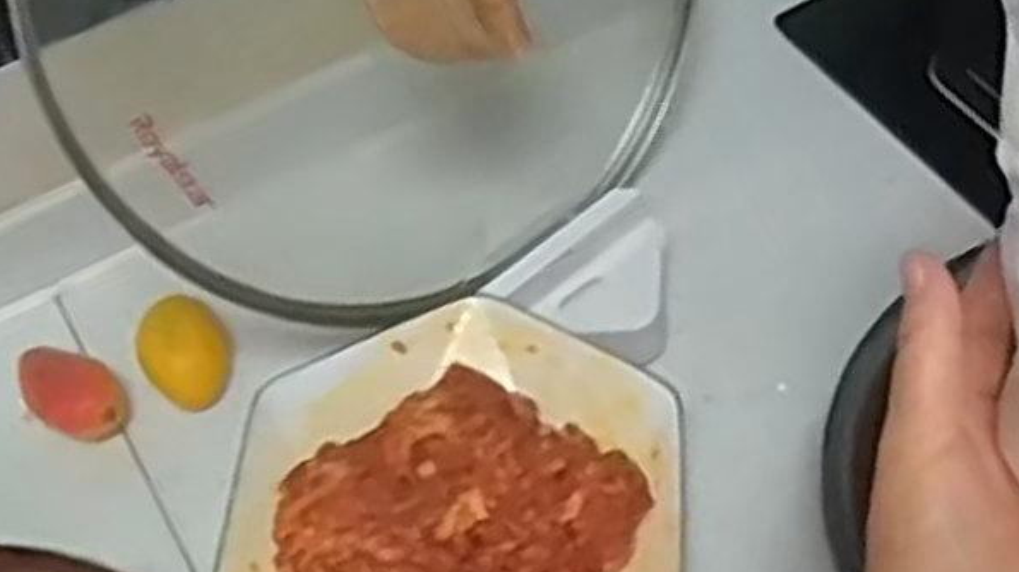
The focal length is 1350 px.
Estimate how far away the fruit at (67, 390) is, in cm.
64.5
